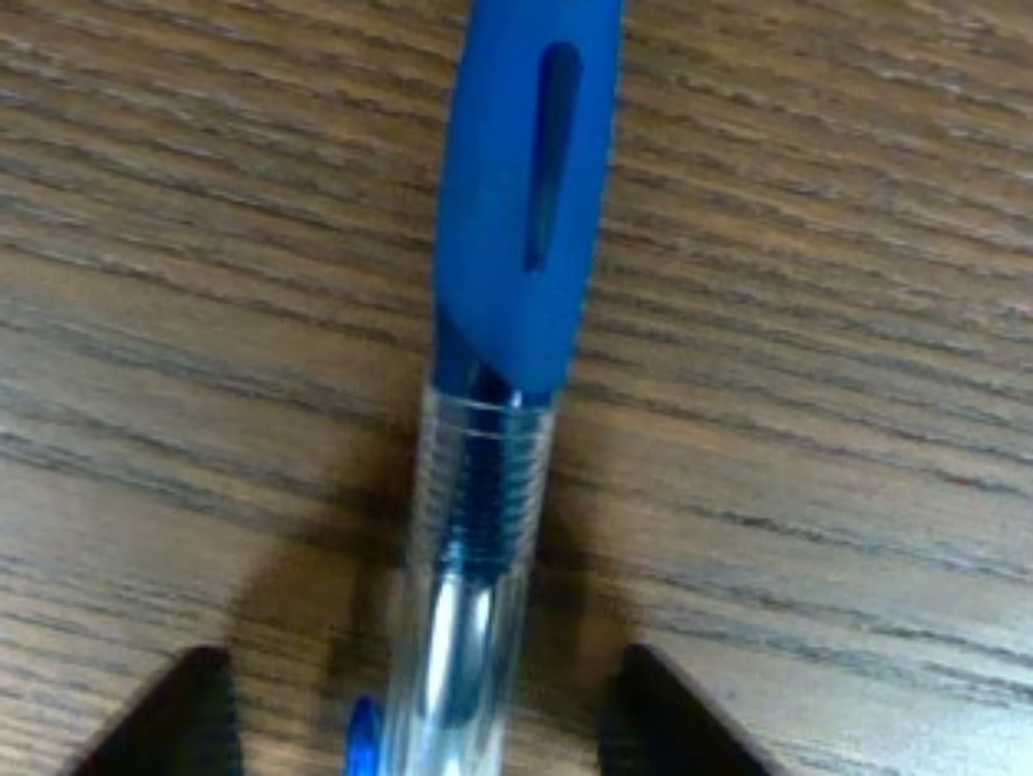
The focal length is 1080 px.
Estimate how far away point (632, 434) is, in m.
0.090
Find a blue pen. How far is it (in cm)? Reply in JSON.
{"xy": [529, 123], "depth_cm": 7.3}
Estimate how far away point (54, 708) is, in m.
0.100
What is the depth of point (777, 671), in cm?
9.5
